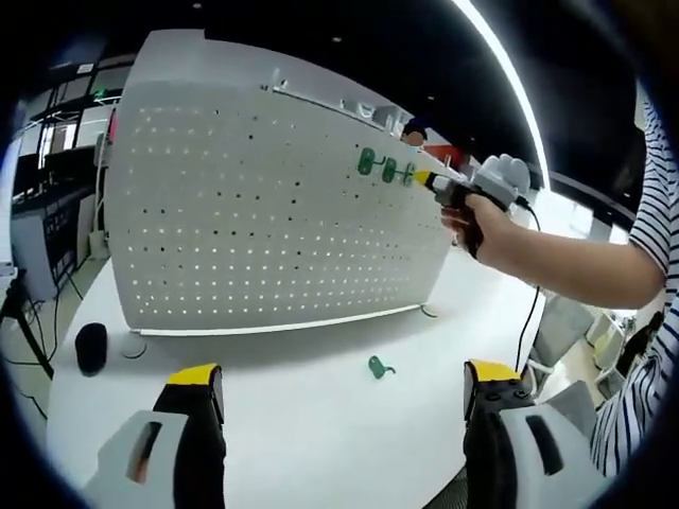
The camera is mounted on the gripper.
- What's the camera depth reading for the white table at (308, 445), in mm? Roughly is fine.
= 200
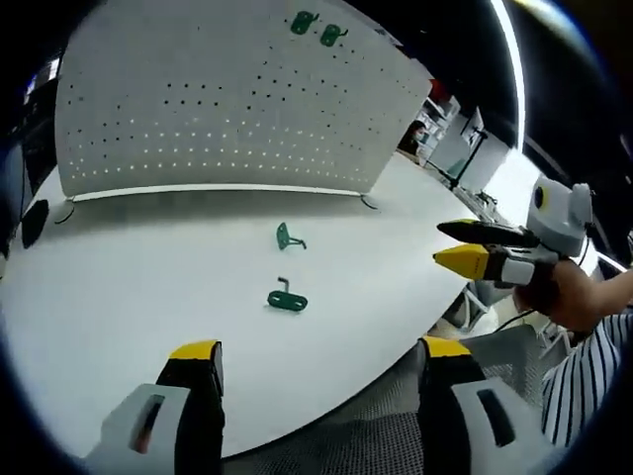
- What's the camera depth reading for the white pegboard at (218, 109), in mm? Roughly is fine.
= 234
